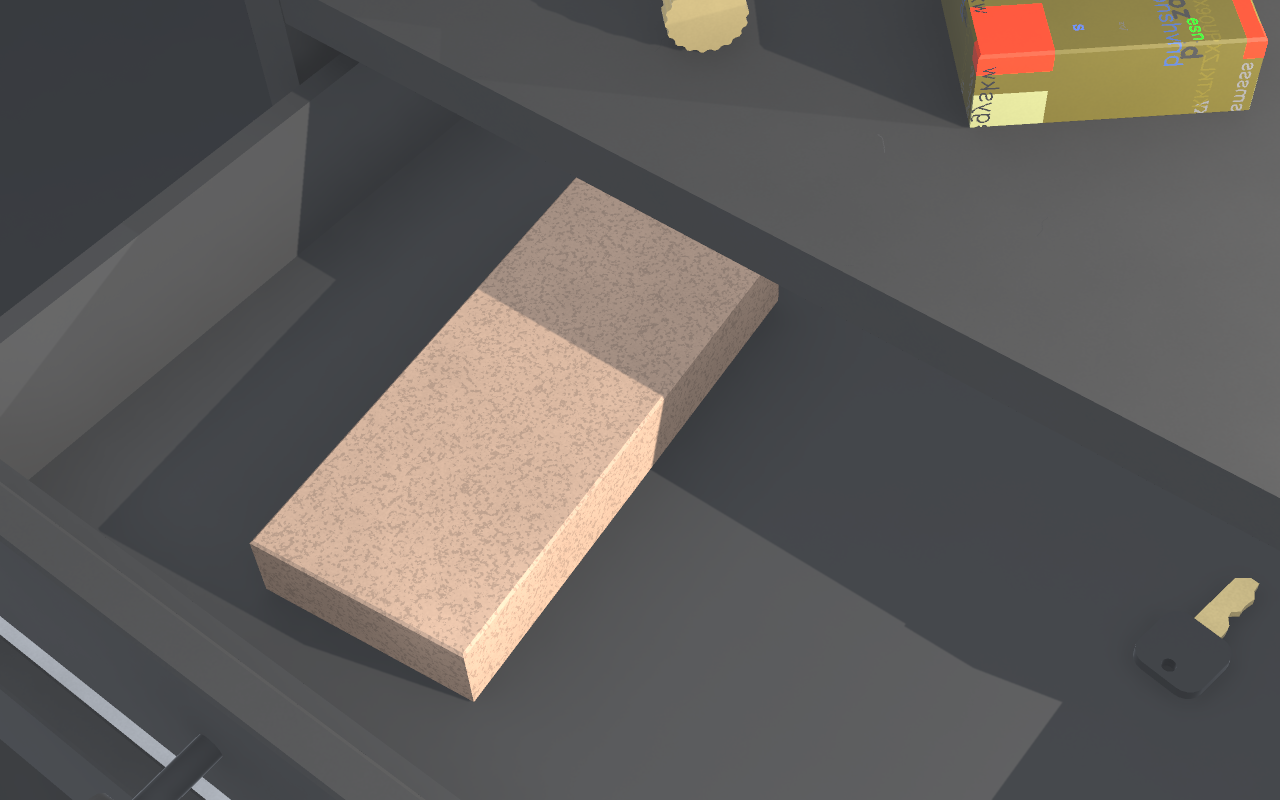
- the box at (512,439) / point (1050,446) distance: 157 mm.
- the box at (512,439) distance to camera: 520 mm.
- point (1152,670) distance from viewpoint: 488 mm.
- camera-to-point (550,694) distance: 495 mm.
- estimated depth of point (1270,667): 490 mm.
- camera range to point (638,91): 520 mm.
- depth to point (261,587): 521 mm.
